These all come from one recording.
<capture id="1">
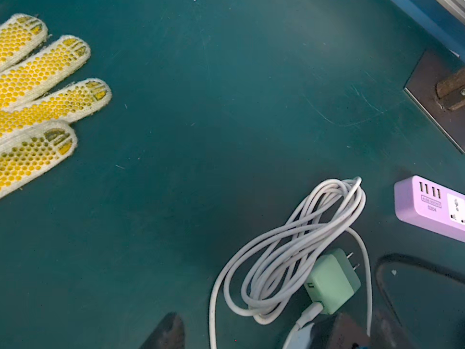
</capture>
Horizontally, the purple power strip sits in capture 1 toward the right.
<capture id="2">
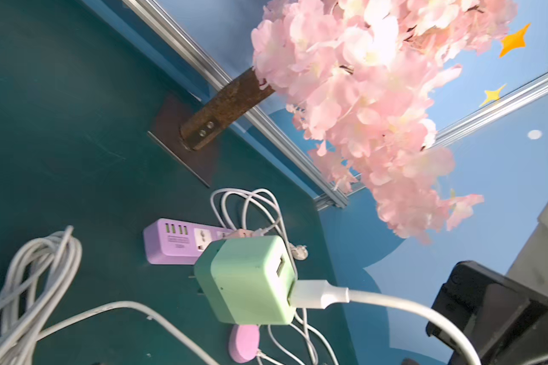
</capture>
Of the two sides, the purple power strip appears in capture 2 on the left.
